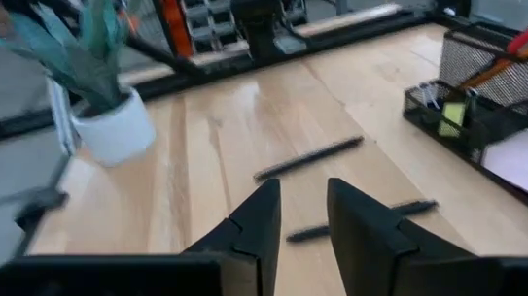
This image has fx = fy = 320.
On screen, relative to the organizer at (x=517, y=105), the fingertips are lower.
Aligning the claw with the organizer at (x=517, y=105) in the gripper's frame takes 0.243 m to the right and 0.026 m down.
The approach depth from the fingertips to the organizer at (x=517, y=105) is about 0.218 m.
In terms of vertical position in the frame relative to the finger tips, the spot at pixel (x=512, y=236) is further down.
